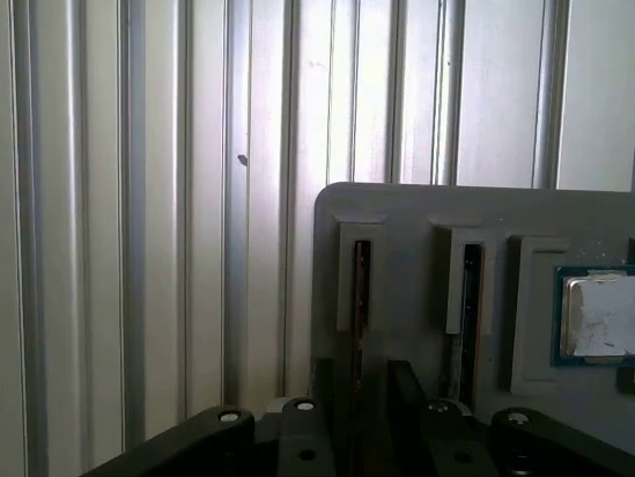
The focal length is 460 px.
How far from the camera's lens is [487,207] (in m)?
0.166

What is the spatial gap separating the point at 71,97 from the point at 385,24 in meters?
0.122

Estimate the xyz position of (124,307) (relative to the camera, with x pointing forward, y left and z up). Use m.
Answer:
(0.181, 0.076, -0.027)

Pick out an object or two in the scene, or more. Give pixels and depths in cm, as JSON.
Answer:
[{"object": "ram", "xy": [359, 302], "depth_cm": 14.9}, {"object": "gray tray", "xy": [420, 212], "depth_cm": 16.7}]

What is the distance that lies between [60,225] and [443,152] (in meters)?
0.151

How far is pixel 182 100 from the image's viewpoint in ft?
0.576

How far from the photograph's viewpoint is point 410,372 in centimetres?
15.1

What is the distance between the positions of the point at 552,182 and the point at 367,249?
83 millimetres

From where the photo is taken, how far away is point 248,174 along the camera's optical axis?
17.7cm

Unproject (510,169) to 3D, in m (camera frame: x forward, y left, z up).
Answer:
(0.174, -0.074, 0.026)

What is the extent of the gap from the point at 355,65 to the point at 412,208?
0.058 m

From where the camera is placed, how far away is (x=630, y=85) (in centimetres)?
17.1

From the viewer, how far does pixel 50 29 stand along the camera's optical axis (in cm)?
17.4

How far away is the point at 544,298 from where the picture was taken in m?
0.160

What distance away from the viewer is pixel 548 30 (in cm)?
17.1
